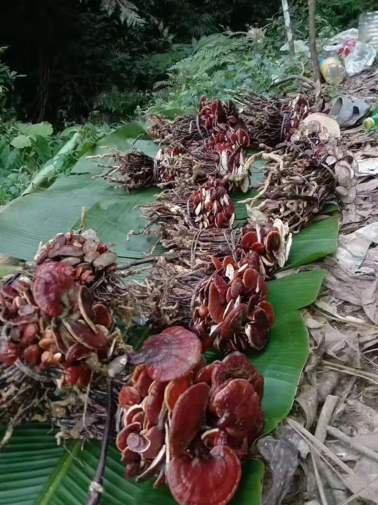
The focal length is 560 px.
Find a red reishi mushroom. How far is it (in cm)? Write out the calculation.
Position in the image: (187, 417)
Edge pixels: (172, 455), (201, 382)
Span in pixels = √((201 - 172)² + (455 - 382)²) = 79 px
Real span ≈ 10.7 cm
Distance = focal length × real span / span in pixels = 560 × 10.7 / 79 = 75.8 cm
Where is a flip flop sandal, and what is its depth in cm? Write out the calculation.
Position in the image: (348, 110)
Edge pixels: (328, 113), (369, 107)
Span in pixels = √((369 - 328)² + (113 - 107)²) = 41 px
Real span ≈ 14.2 cm
Distance = focal length × real span / span in pixels = 560 × 14.2 / 41 = 194.0 cm
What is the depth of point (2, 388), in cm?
81.0
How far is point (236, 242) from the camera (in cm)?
115.1
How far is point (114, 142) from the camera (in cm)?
200.6
